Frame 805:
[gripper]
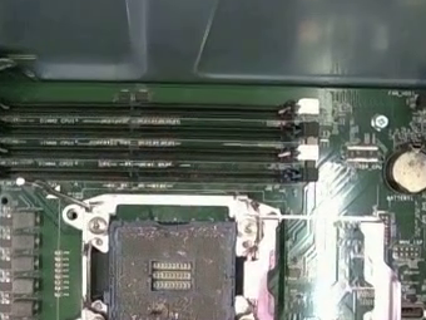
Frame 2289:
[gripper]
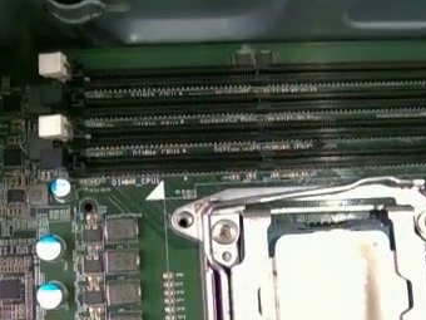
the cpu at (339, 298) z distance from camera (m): 0.16
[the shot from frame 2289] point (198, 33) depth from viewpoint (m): 0.18
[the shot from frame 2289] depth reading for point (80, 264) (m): 0.16
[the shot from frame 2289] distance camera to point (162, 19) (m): 0.17
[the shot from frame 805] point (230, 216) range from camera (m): 0.24
